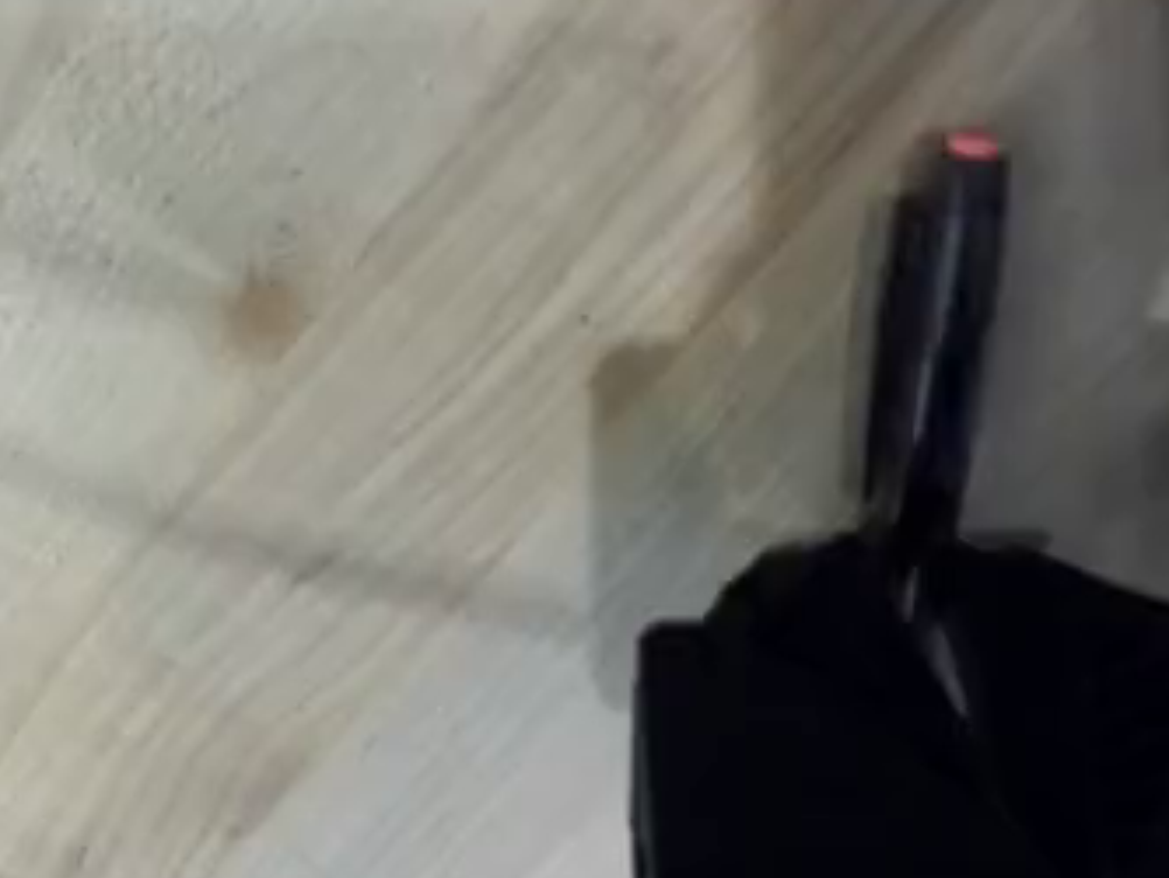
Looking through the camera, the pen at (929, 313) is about 0.190 m away.
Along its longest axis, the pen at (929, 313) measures 0.070 m.
